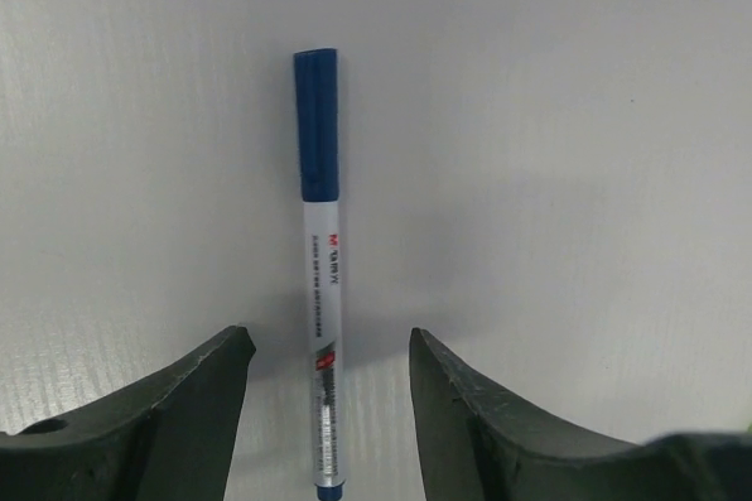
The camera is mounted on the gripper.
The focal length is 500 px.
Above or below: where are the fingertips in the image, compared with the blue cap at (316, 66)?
below
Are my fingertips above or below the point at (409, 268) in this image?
below
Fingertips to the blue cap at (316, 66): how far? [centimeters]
7.8 centimeters
